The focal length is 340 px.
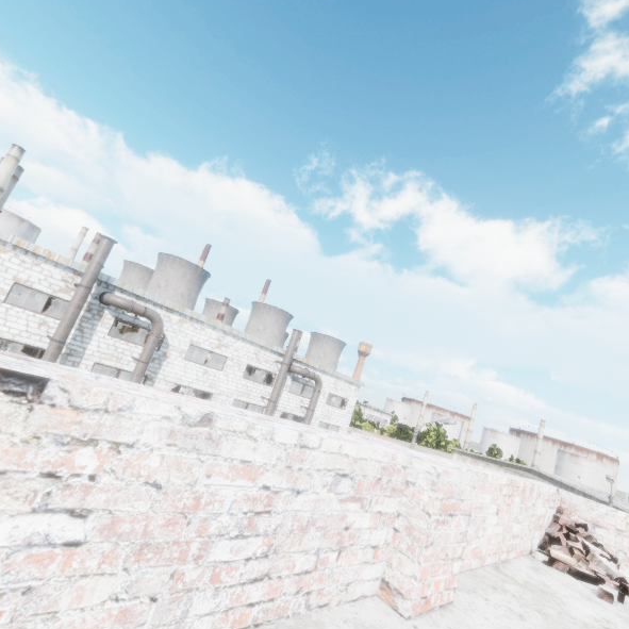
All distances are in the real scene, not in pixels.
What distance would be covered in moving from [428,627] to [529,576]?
2.21 metres

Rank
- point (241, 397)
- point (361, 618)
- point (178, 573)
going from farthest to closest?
1. point (241, 397)
2. point (361, 618)
3. point (178, 573)

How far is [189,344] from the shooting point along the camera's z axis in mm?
21180

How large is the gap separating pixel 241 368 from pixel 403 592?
2260cm

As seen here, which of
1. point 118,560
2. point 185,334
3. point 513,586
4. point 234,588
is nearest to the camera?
point 118,560

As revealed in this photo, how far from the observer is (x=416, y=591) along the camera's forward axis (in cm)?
192

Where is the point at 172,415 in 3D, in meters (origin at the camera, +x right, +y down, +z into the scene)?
(-0.47, 0.34, 1.13)

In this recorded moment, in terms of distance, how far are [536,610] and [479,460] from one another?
42.9m

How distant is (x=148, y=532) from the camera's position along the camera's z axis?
1.10 meters

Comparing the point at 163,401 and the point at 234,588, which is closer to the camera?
the point at 163,401

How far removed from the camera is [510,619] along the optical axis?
90.7 inches

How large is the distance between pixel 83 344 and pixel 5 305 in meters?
3.57

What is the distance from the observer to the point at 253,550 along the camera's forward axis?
1.39m

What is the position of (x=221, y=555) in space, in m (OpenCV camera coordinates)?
(-0.35, 0.92, 1.29)

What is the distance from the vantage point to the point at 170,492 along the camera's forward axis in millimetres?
1139

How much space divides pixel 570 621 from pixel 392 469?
6.93ft

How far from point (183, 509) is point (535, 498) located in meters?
4.58

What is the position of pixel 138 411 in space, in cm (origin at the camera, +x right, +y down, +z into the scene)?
(-55, 31, 105)

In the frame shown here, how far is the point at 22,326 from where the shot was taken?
15.6m

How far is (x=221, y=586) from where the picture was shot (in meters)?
1.30

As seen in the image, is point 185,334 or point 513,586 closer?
point 513,586

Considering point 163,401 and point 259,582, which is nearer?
point 163,401

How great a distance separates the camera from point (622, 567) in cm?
431
